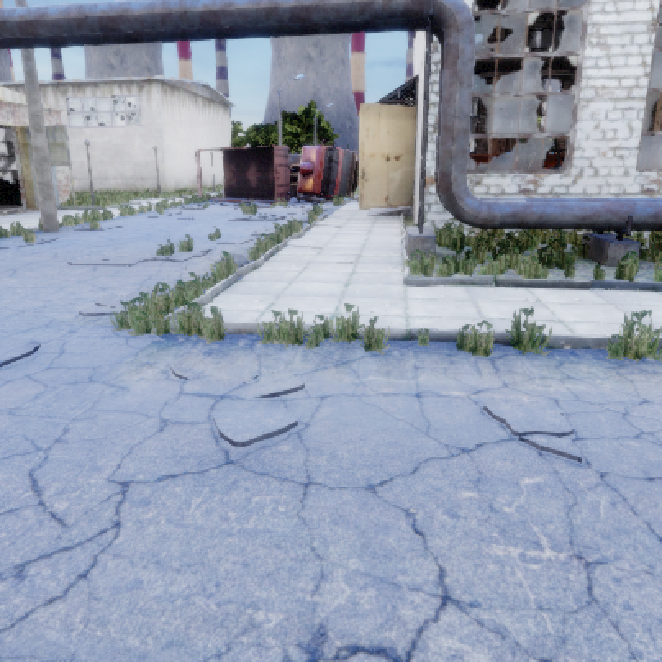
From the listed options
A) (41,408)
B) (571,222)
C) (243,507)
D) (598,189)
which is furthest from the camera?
(598,189)

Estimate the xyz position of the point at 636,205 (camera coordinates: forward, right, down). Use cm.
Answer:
(1037, 597, -248)

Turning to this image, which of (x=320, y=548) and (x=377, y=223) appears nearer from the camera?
(x=320, y=548)

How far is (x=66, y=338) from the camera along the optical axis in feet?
20.6

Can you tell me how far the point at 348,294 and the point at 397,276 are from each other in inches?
68.8

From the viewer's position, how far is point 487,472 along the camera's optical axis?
360 centimetres

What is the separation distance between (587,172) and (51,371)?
1413cm

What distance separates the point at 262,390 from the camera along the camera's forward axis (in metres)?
4.76

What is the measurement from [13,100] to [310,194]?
15.8 meters

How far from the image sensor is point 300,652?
7.51 feet

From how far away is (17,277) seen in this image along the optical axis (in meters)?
9.73

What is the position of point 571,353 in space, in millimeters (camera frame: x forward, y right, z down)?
(5853, 2616, 224)

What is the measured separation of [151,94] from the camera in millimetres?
35271

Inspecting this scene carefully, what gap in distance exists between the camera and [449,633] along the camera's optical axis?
2.40 metres

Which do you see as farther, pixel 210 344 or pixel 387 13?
pixel 387 13

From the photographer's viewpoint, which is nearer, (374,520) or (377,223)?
(374,520)

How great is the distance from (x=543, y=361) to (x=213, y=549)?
4049 mm

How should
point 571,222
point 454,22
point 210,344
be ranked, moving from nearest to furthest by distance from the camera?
1. point 210,344
2. point 454,22
3. point 571,222

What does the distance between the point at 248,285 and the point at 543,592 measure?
7182 millimetres

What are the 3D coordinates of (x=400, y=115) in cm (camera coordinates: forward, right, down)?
(1989, 266, -835)

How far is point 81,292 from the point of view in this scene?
28.1ft

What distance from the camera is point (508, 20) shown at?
29.0m

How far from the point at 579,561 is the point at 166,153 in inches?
1547
